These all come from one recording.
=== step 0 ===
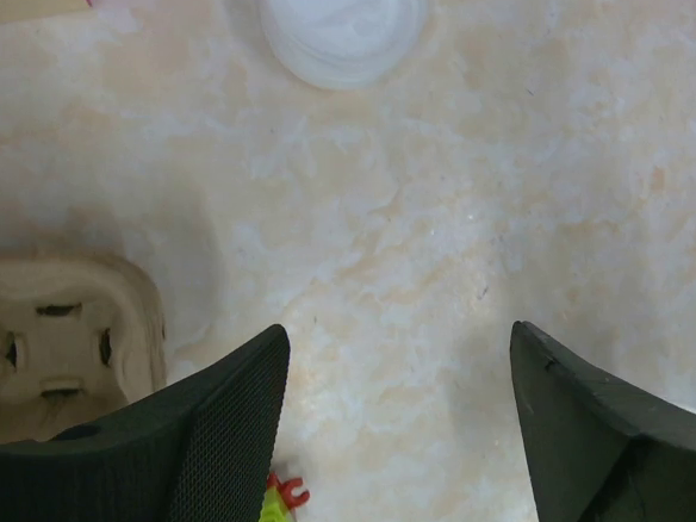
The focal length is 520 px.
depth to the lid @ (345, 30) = 30.0 centimeters
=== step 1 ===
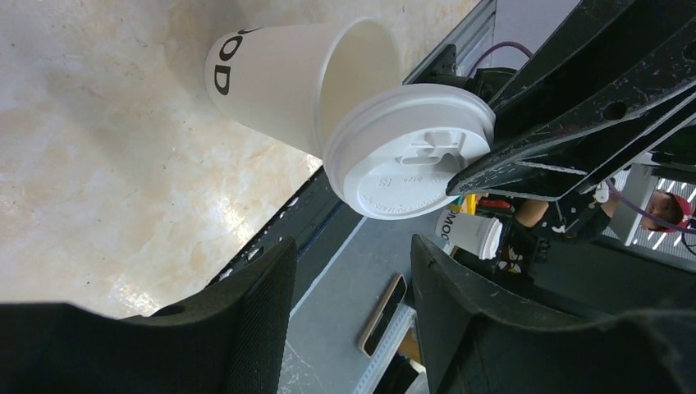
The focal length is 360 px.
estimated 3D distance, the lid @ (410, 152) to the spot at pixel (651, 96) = 10.2 centimeters
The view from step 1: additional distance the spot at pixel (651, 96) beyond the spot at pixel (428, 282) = 3.4 centimeters
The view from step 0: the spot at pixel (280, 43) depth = 30.1 centimeters
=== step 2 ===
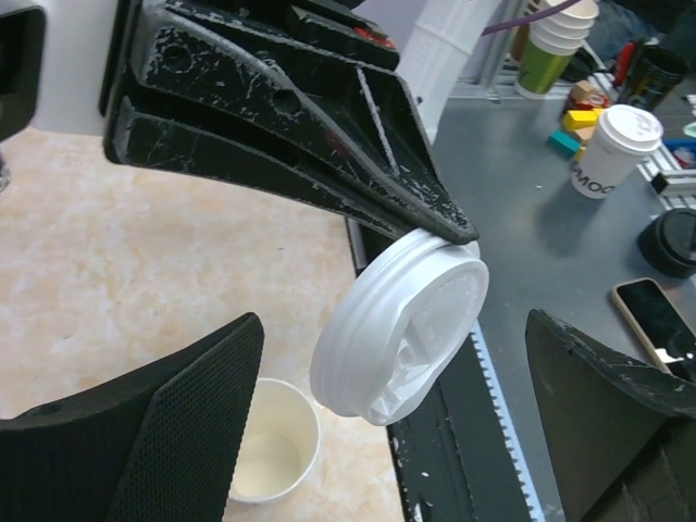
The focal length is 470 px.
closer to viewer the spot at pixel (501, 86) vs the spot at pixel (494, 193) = The spot at pixel (494, 193)
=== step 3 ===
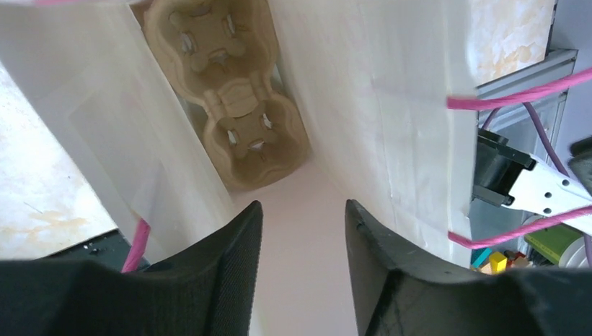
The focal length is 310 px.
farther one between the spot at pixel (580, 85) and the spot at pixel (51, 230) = The spot at pixel (580, 85)
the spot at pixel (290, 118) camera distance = 33.7 centimeters
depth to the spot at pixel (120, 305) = 4.0 centimeters
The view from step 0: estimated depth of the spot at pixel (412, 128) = 34.4 centimeters
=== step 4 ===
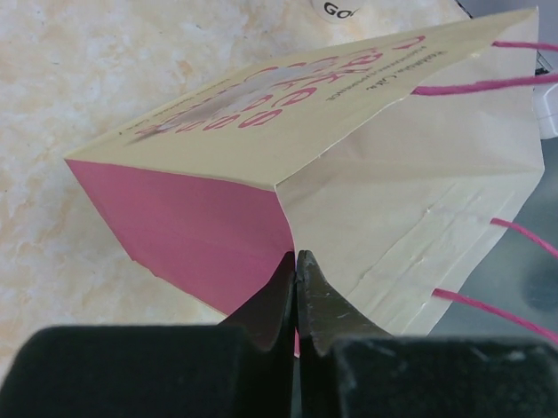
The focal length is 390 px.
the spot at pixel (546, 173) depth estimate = 60.1 centimeters
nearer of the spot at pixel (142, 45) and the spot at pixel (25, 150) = The spot at pixel (25, 150)
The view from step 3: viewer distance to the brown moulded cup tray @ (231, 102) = 31.0 centimeters
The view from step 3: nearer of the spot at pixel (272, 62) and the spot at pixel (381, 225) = The spot at pixel (381, 225)
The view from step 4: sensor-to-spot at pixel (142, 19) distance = 43.1 centimeters
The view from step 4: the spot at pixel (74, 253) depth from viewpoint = 36.6 centimeters
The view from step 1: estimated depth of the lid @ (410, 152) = 16.4 centimeters
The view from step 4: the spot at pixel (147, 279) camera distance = 38.2 centimeters
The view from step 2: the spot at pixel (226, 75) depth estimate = 14.5 centimeters
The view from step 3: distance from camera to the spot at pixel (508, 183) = 34.5 centimeters
